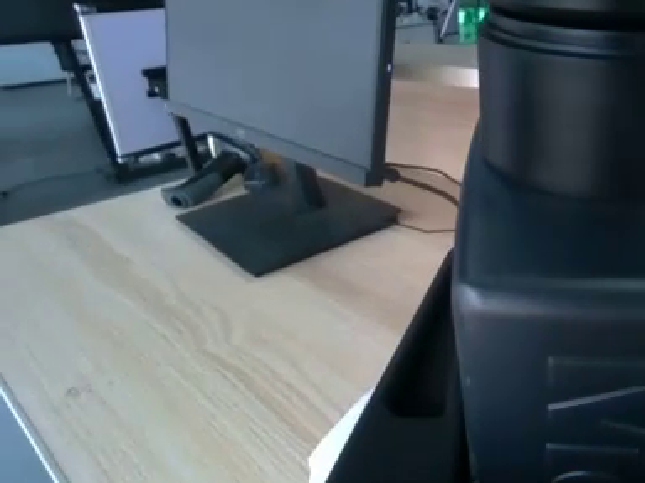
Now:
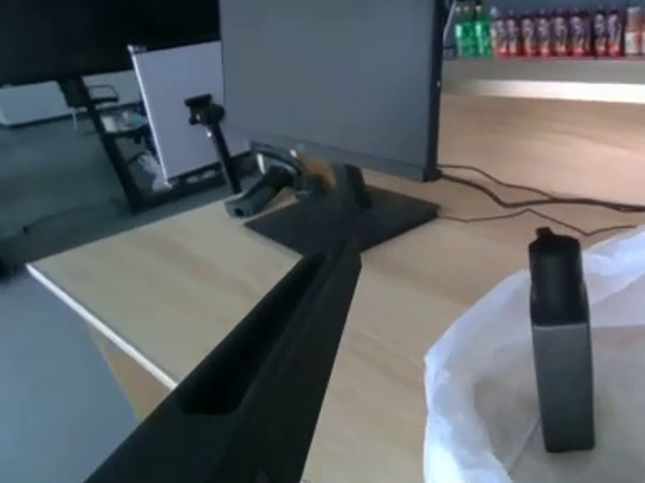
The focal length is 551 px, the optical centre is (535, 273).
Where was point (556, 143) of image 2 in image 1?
hidden
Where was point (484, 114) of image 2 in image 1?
[461, 107]
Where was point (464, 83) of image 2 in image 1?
[429, 68]
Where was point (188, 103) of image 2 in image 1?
[147, 73]
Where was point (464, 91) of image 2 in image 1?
[431, 78]
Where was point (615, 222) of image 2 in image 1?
hidden
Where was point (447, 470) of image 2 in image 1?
out of view
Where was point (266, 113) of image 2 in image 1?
[207, 90]
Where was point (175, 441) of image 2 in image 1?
on the gripper
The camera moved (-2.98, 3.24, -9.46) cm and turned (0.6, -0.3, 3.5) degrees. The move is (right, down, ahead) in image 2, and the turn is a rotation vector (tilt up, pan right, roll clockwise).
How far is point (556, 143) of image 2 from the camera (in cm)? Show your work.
Match in image 1: hidden, so can't triangulate
Depth by eye ≈ 74.9 cm
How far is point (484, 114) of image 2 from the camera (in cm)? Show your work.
Match in image 1: (461, 107)
Lens distortion: small
Without the rotation = (461, 107) rotated by (-0.6, 0.3, -3.5) degrees = (454, 118)
Disparity in x = 454 − 484 = -30 px
Pixels from centre = 454 − 535 = -81 px
Depth = (focal length × move right − pixels from centre × move ahead) / disparity = (551 × (-2.98) − (-81) × (-9.46)) / (-30) = (-1641.98 − 766.26) / (-30) = -2408.24 / (-30) = 80.3 cm
